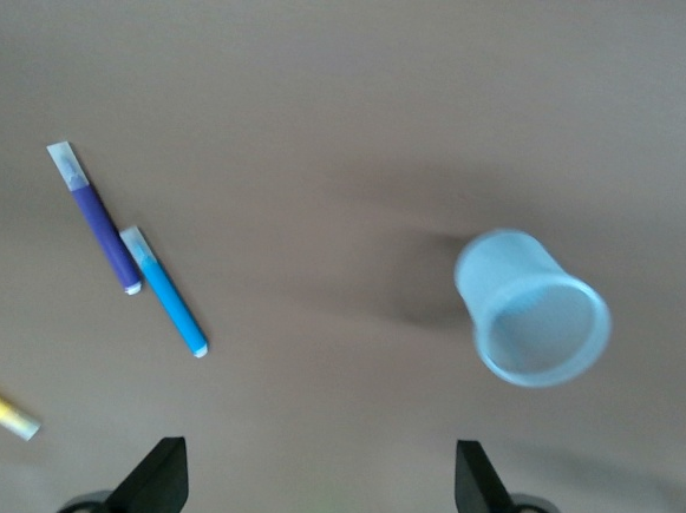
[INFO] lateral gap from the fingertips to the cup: 167 mm right.
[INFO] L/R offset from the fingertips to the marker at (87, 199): 203 mm left.
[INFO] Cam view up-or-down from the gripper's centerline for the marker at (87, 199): Up.
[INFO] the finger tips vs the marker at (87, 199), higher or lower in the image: Lower.
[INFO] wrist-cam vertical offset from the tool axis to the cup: 4 mm up.
